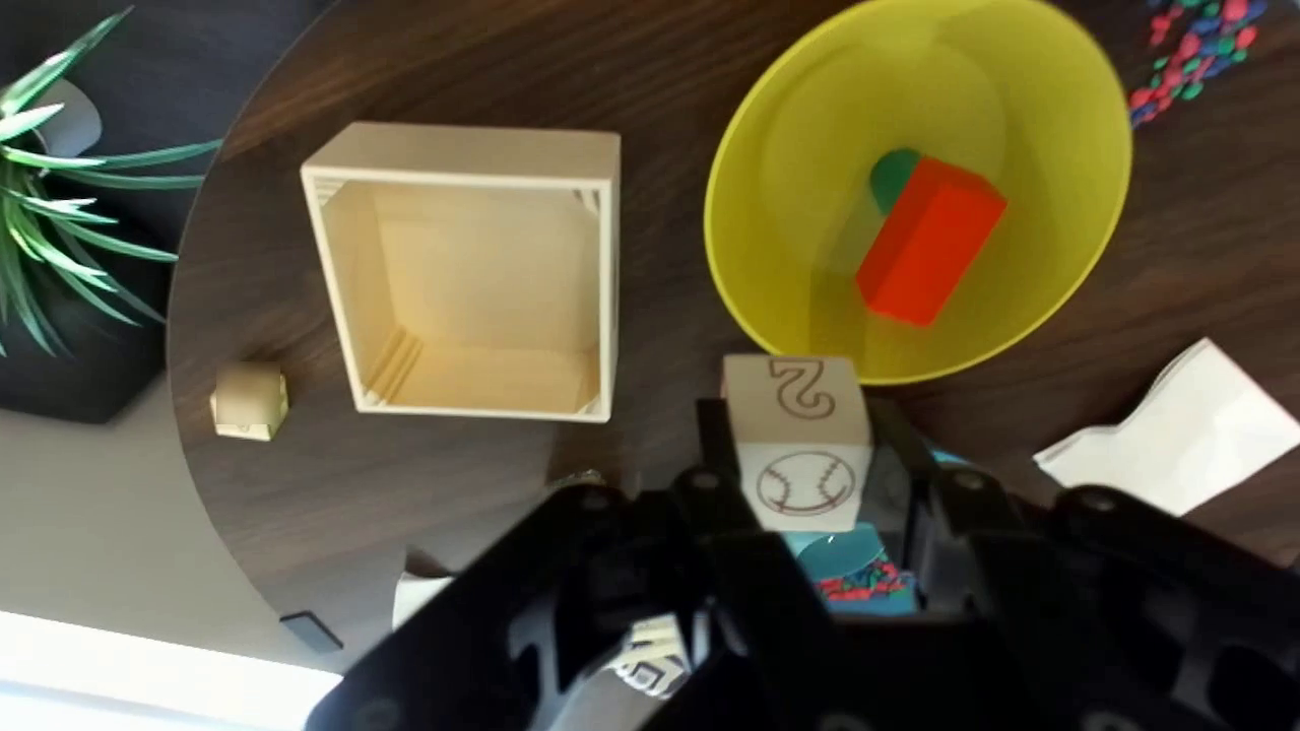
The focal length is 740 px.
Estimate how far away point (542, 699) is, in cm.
9.8
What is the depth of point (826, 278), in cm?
39.3
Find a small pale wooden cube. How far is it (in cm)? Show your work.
Pixel: (250, 397)
Edge pixels: (249, 362), (249, 439)
Size in the image = 439 − 362 = 77 px
Real size ≈ 4.6 cm
Depth = focal length × real size ÷ size in the image = 740 × 4.6 ÷ 77 = 44.2 cm
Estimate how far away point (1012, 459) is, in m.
0.480
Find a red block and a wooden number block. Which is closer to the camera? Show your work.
Red block: pixel (950, 206), depth ≈ 28.4 cm
Wooden number block: pixel (796, 407), depth ≈ 15.7 cm
Comparison: 15.7 < 28.4
Closer to the camera: wooden number block
